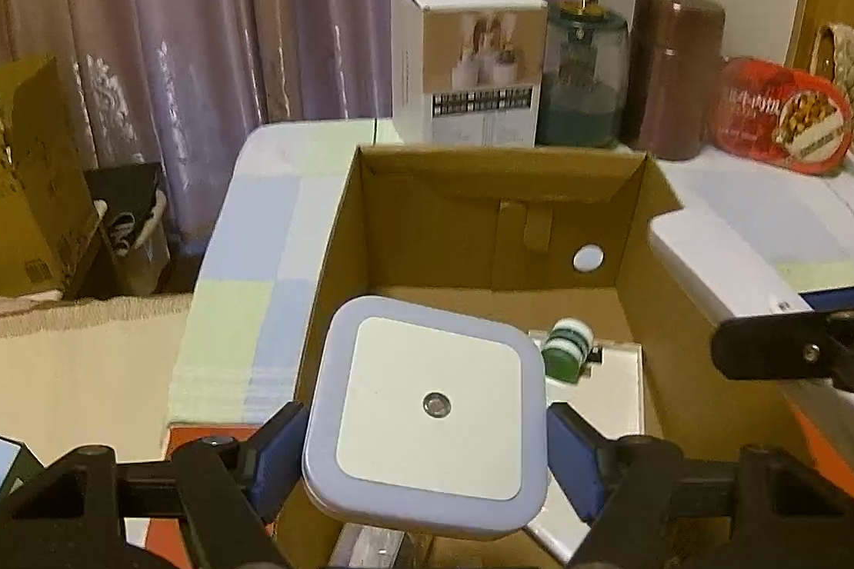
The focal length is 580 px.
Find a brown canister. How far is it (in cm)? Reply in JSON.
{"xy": [675, 74], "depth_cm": 58.3}
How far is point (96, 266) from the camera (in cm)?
113.3
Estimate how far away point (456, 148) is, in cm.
38.9
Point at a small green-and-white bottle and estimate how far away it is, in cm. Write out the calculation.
Pixel: (566, 351)
Edge pixels: (554, 379), (579, 320)
Size in the image = √((579 - 554)² + (379 - 320)²) = 64 px
Physical size ≈ 4.4 cm
Distance = focal length · physical size / size in the image = 580 · 4.4 / 64 = 39.9 cm
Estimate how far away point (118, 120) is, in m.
1.465
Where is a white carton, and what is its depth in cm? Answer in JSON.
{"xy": [463, 61], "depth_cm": 53.3}
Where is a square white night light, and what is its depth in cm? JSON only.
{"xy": [428, 420], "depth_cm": 14.0}
